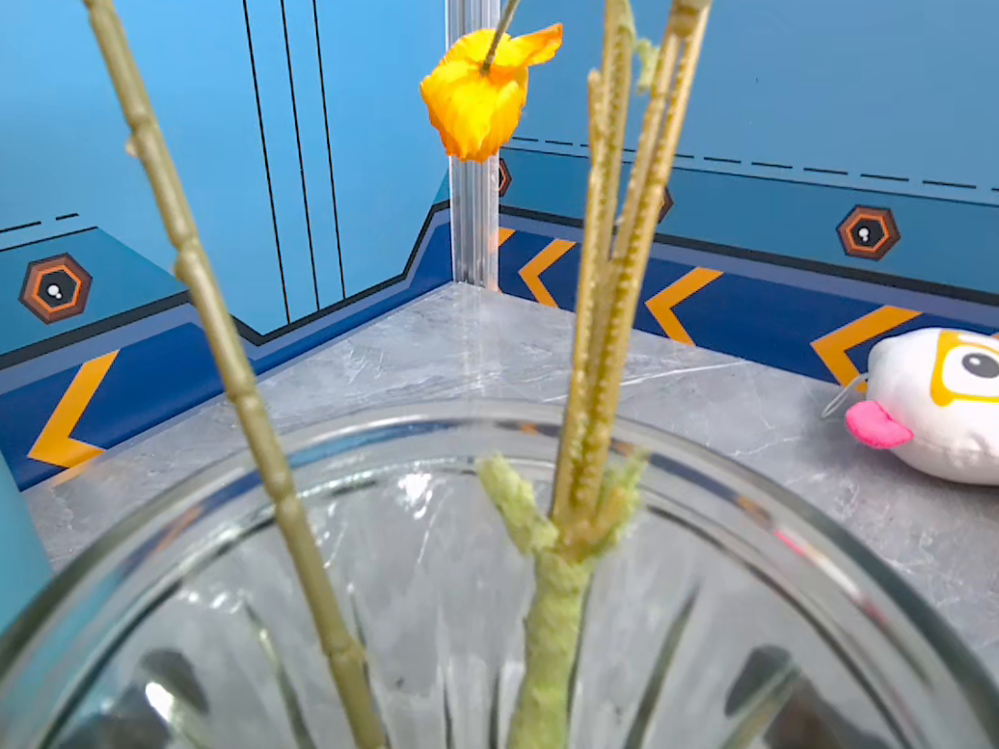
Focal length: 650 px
If the image were cropped to keep only x < width / 2, would the plush toy at [984, 414] be cut out? yes
When laying out callouts, which side of the plush toy at [984, 414], left or right, is nearer the gripper? left
